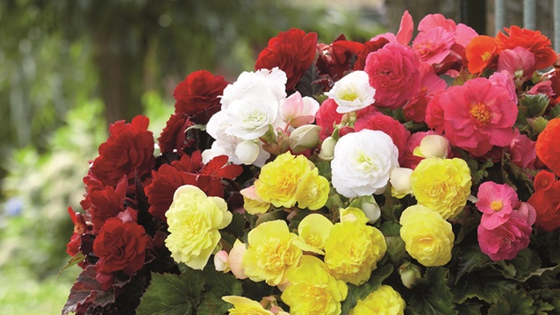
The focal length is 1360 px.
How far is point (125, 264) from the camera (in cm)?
130.5
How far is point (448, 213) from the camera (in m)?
1.27
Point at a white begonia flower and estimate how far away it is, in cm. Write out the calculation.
Pixel: (363, 163)
Endpoints: (340, 194), (386, 133)
Apparent size = sqrt((386 - 340)^2 + (194 - 133)^2) = 76 px
Physical size: about 7.1 cm
Depth = focal length * physical size / apparent size = 1360 * 7.1 / 76 = 127.1 cm
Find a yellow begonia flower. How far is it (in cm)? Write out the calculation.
Pixel: (195, 225)
Endpoints: (189, 266), (200, 189)
Apparent size = sqrt((200 - 189)^2 + (266 - 189)^2) = 78 px
Physical size: about 7.3 cm
Depth = focal length * physical size / apparent size = 1360 * 7.3 / 78 = 127.3 cm
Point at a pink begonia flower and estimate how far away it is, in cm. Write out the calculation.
Pixel: (477, 116)
Endpoints: (441, 94), (513, 137)
Apparent size = sqrt((513 - 441)^2 + (137 - 94)^2) = 84 px
Physical size: about 8.0 cm
Depth = focal length * physical size / apparent size = 1360 * 8.0 / 84 = 129.5 cm
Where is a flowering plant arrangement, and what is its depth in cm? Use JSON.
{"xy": [379, 206], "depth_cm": 130.9}
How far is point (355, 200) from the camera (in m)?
1.29
